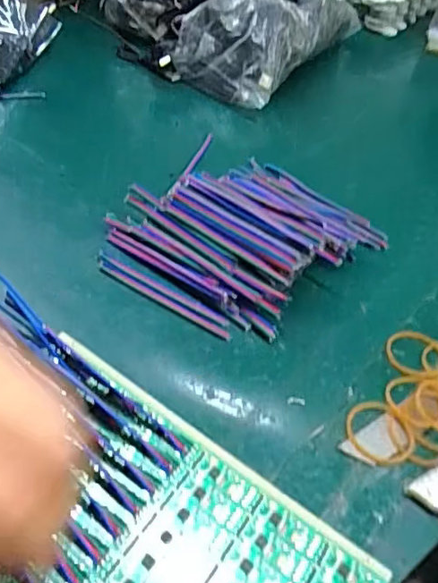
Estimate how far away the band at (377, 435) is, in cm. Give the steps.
Edges: (345, 454), (396, 420)
Physical size ≈ 3.2 cm
Size in pixels = √((396 - 345)² + (454 - 420)²) = 61 px
Focal length ≈ 560 px
Depth = focal length × physical size / size in pixels = 560 × 3.2 / 61 = 29.4 cm
